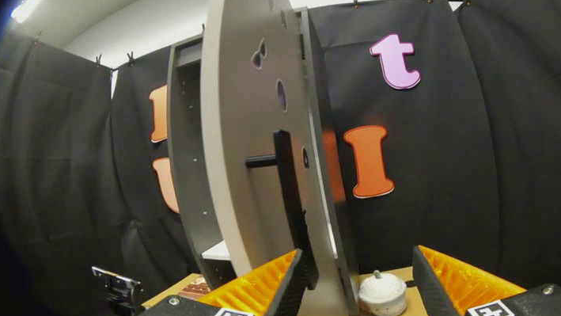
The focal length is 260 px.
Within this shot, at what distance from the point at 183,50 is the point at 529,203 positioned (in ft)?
4.217

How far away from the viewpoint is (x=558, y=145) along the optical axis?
0.441 meters

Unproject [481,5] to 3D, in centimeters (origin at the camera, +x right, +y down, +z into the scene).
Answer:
(79.1, -73.3, 62.4)

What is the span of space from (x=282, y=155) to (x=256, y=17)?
18.9 centimetres

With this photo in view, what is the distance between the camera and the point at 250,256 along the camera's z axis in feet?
0.554

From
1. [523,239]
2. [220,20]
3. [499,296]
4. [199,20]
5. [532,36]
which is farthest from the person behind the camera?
[199,20]

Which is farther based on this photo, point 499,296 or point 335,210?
point 335,210

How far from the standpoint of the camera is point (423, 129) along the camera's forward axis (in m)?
0.833

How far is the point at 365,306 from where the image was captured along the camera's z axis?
57.9 cm

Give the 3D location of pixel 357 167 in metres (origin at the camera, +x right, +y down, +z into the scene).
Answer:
(0.282, 0.042, 0.908)

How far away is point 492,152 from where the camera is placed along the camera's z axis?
0.731 m

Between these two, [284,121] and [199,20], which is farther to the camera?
[199,20]

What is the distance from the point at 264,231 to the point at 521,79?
0.987m

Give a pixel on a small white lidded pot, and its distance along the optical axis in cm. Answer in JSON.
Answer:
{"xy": [383, 295], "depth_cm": 54.8}

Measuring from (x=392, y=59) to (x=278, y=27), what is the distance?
72.9cm

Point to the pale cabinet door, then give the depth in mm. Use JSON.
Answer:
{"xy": [244, 146], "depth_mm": 201}

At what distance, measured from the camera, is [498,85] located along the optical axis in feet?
2.184

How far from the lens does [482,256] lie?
0.738 m

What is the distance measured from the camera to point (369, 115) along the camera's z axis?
89.7cm
